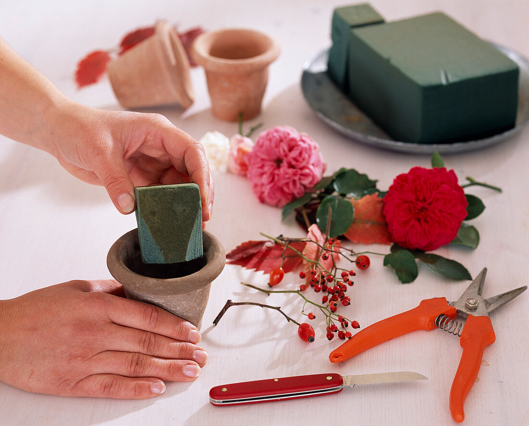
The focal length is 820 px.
(1) Tell me how far it is between the green floral foam block at 432,81 and the terracotta pot at 168,277. Answer in a sentence.
Solution: I get 0.302m.
(2) What is the depth value of the terracotta pot at 168,277? Answer in a sentence.
Solution: Its depth is about 0.578m.
(3) Set the gripper width for the terracotta pot at 168,277: how wide is it? Tell me briefly.
Solution: Close to 0.070m.
(4) Does the blurred terracotta pot in background at 235,69 measure less than 0.063m from side to side? Return a boolean.
Solution: false
(5) how wide the green floral foam block at 432,81 is? Tell me briefly.
Solution: About 0.117m.
(6) depth from camera for the blurred terracotta pot in background at 235,69
Tell me briefly.
Solution: Roughly 0.757m.
(7) How far off is the green floral foam block at 432,81 from whoever took this picture? Answer in a sentence.
Solution: The green floral foam block at 432,81 sits about 0.717m away.
